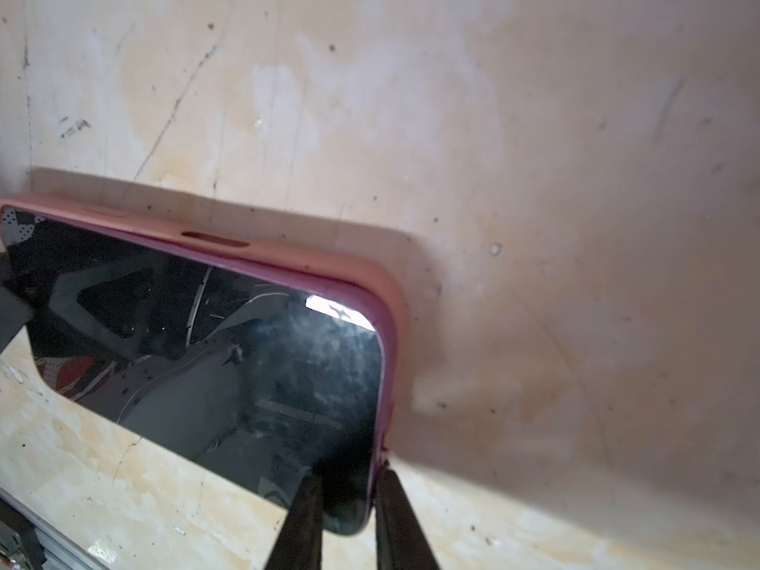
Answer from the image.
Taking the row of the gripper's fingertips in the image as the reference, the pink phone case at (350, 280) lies above it.
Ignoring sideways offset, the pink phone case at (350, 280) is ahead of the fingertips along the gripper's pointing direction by 13 mm.
